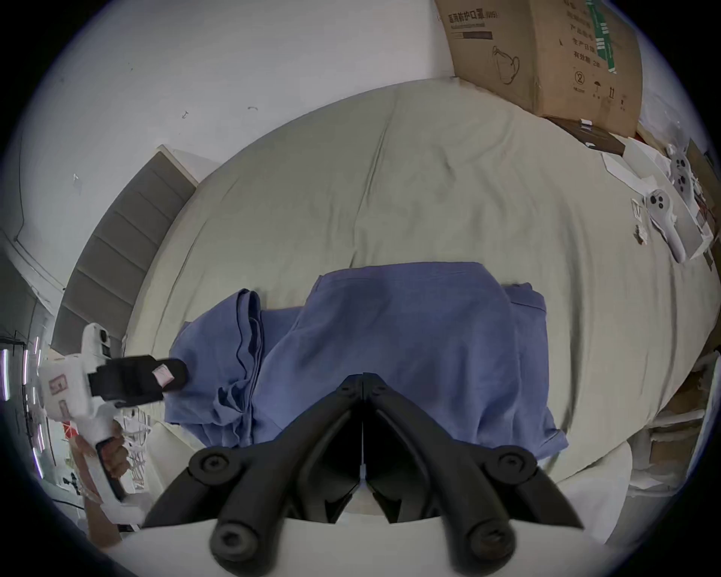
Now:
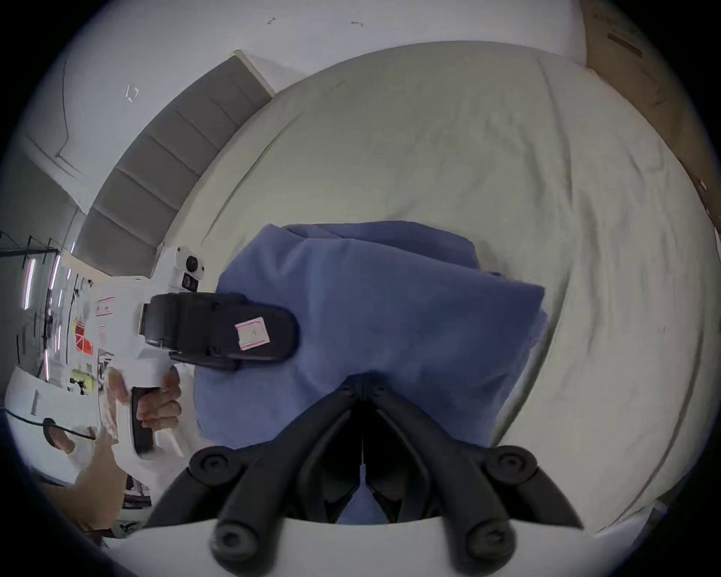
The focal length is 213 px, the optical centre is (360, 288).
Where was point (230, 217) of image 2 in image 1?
[173, 308]
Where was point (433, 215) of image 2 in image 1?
[268, 285]
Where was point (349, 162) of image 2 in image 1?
[233, 258]
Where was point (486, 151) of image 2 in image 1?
[304, 227]
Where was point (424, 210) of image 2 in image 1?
[264, 284]
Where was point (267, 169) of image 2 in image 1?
[191, 267]
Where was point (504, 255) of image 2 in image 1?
[300, 298]
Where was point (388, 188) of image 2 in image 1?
[250, 274]
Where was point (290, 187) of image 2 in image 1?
[204, 281]
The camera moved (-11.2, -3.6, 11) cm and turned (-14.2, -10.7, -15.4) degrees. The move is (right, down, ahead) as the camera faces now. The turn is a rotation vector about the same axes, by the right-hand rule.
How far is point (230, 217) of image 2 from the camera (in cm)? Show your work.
In image 1: (173, 308)
Lens distortion: too large to triangulate
Depth ≈ 29.4 cm
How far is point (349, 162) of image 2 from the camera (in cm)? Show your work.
In image 1: (233, 258)
Lens distortion: too large to triangulate
Depth ≈ 21.6 cm
